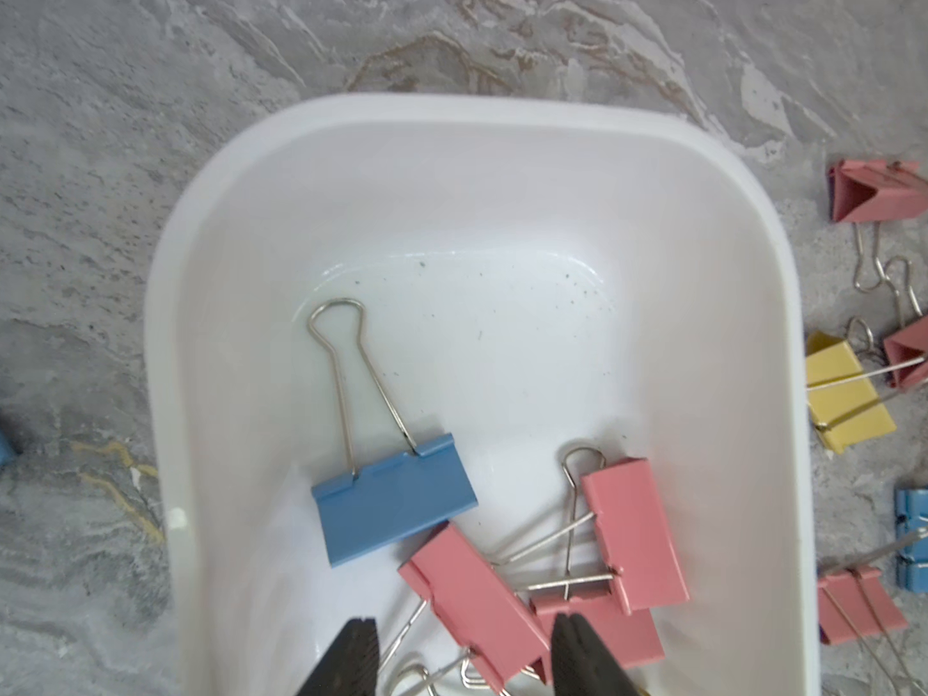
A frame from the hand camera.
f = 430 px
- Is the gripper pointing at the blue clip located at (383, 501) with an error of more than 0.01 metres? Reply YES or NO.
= YES
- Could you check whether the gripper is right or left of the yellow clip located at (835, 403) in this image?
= left
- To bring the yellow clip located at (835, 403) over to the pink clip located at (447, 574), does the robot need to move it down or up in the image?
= down
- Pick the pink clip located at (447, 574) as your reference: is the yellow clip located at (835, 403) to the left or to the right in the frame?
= right
